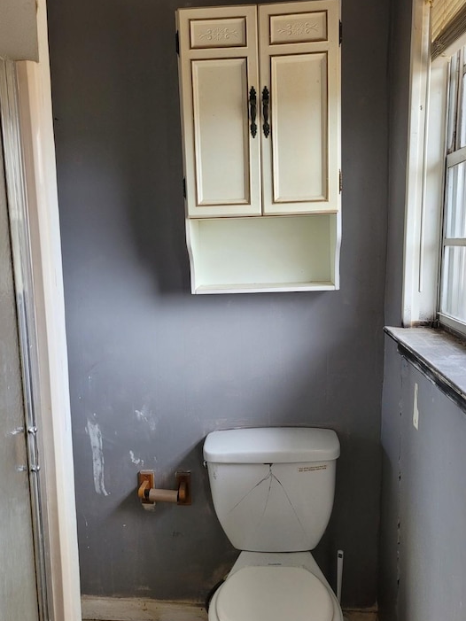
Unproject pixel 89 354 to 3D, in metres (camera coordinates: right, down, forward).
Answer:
(-0.54, 0.17, 1.76)

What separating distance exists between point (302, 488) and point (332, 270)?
2.47 feet

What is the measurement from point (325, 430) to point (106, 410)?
827mm

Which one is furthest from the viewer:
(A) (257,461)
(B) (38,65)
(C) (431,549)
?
(A) (257,461)

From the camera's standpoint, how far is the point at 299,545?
1.64m

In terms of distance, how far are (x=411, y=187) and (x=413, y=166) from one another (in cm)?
6

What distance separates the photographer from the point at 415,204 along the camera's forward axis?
1.43 metres

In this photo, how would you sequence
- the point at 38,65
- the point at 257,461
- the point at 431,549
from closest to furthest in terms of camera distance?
the point at 38,65
the point at 431,549
the point at 257,461

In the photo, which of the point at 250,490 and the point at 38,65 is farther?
the point at 250,490

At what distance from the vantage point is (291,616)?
1321 mm

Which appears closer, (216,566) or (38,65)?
(38,65)

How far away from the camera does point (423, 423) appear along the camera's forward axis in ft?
4.10

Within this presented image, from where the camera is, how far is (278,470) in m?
1.59

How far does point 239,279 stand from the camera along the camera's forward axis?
1.70 metres

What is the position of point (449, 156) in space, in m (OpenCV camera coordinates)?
(0.64, -0.45, 1.38)

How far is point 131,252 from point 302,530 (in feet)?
3.79

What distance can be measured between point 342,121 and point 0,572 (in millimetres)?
1590

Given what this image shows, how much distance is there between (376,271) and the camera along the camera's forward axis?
1.66 meters

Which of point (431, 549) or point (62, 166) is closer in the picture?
point (431, 549)

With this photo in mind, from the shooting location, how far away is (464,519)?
3.18 feet

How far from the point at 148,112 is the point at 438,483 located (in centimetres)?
145

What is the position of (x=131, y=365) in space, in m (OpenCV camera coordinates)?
(-0.38, 0.21, 1.75)

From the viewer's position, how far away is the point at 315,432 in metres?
1.69
